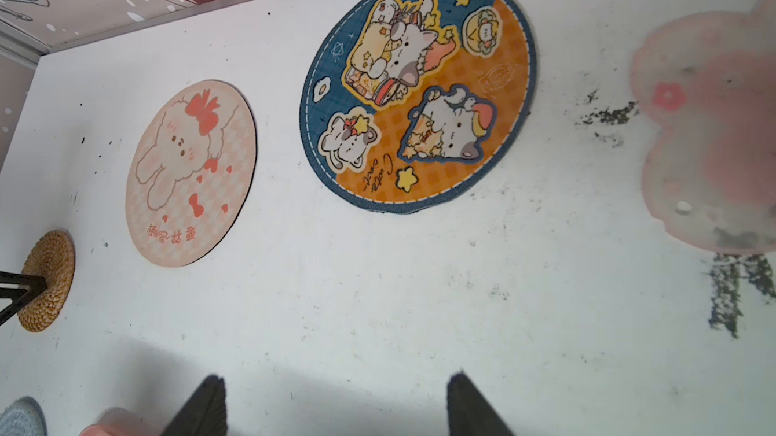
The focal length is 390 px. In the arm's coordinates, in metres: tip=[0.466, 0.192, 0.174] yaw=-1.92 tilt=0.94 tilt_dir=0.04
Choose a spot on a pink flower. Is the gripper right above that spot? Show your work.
Pink flower: at (670, 98)
Going straight down, the gripper lands at: (462, 364)
Error right in the image ≈ 0.126 m
Error up in the image ≈ 0.128 m
Image right, in the arm's axes = (cos(yaw), sin(yaw)) = (cos(-1.92), sin(-1.92)) = (-0.342, -0.940)
Image up, in the arm's axes = (-sin(yaw), cos(yaw)) = (0.940, -0.342)
Move = error right * image right + error up * image up = 0.126 * (-0.342, -0.940) + 0.128 * (0.940, -0.342) = (0.077, -0.162) m
Target = tip + move = (0.466, 0.192) + (0.077, -0.162) = (0.543, 0.030) m
Length of the move = sqrt(0.077^2 + (-0.162)^2) = 0.179 m
Lined up (within 0.02 m)? 0.179 >= 0.02, so no
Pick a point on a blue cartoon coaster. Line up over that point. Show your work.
Blue cartoon coaster: at (424, 71)
Going straight down, the gripper lands at: (462, 364)
Error right in the image ≈ -0.006 m
Error up in the image ≈ 0.185 m
Image right, in the arm's axes = (cos(yaw), sin(yaw)) = (cos(-1.92), sin(-1.92)) = (-0.342, -0.940)
Image up, in the arm's axes = (-sin(yaw), cos(yaw)) = (0.940, -0.342)
Move = error right * image right + error up * image up = -0.006 * (-0.342, -0.940) + 0.185 * (0.940, -0.342) = (0.176, -0.058) m
Target = tip + move = (0.466, 0.192) + (0.176, -0.058) = (0.642, 0.134) m
Length of the move = sqrt(0.176^2 + (-0.058)^2) = 0.185 m
Lined up before the move (within 0.02 m)? 0.185 >= 0.02, so no
